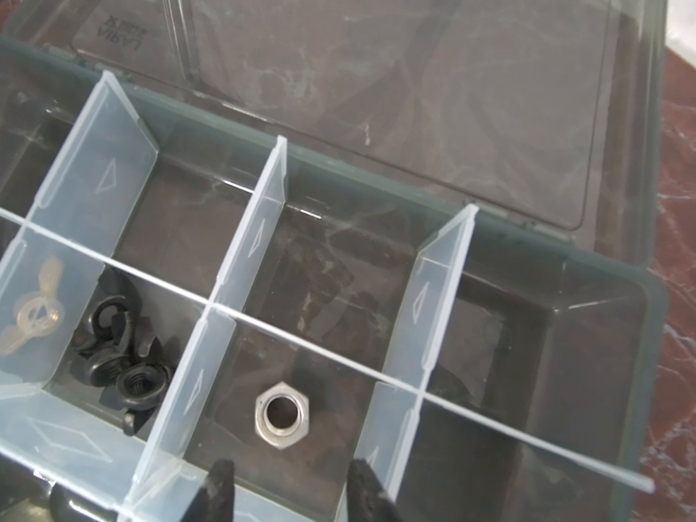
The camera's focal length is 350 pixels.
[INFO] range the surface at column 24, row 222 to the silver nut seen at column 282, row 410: 124 mm
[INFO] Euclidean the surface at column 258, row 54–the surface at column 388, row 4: 82 mm
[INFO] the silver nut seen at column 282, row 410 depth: 156 mm
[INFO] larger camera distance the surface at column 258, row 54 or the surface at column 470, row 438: The surface at column 258, row 54
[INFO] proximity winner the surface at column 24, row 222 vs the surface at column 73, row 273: The surface at column 24, row 222
